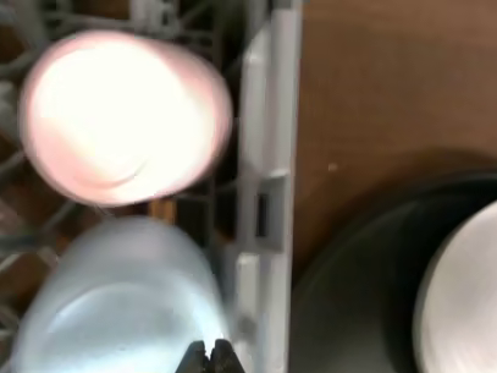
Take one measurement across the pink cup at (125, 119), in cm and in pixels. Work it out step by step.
Physical span: about 5.5 cm
Edges: (125, 33), (125, 204)
Apparent span = 204 - 33 = 171 px
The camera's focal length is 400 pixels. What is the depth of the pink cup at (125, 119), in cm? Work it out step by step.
Distance = focal length * physical span / apparent span = 400 * 5.5 / 171 = 12.9 cm
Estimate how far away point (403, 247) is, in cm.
27.3
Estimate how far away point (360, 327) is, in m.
0.267
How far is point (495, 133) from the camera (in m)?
0.294
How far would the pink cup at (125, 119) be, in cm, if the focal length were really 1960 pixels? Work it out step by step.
Distance = focal length * physical span / apparent span = 1960 * 5.5 / 171 = 63.0 cm
